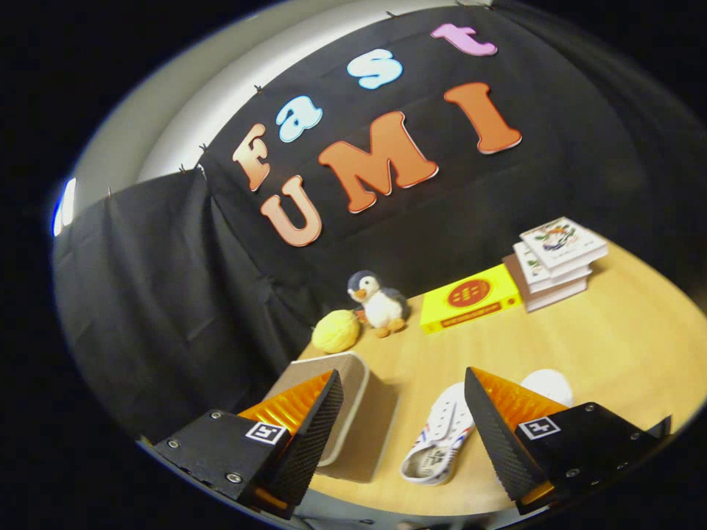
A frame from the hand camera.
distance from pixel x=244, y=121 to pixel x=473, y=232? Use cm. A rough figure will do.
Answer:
123 cm.
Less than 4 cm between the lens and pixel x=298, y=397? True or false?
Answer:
False.
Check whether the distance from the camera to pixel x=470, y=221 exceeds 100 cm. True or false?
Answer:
False.
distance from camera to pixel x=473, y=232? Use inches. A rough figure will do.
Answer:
29 in.
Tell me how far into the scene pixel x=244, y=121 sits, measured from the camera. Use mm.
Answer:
916 mm.
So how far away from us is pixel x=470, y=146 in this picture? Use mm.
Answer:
613 mm.
